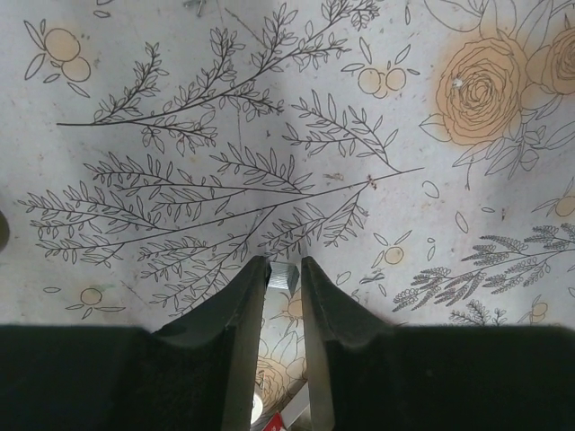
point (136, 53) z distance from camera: 0.115 m.
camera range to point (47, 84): 0.114 m.
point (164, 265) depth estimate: 0.144 m.
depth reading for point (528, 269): 0.178 m.
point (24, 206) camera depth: 0.126 m.
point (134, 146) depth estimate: 0.125 m.
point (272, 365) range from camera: 0.172 m.
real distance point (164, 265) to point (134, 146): 0.049 m.
